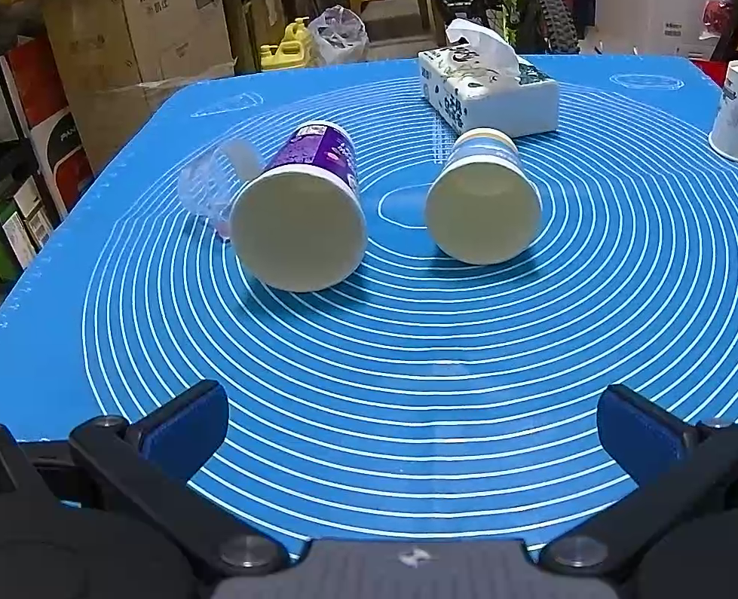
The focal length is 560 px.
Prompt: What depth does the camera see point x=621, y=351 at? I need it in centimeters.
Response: 27.6

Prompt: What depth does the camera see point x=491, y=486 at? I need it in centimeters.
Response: 23.2

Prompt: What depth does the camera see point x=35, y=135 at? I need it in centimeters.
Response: 105.9

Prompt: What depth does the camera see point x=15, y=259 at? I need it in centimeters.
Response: 105.7

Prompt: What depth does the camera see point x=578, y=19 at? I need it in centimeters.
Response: 194.1

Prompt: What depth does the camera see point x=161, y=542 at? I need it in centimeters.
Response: 6.2

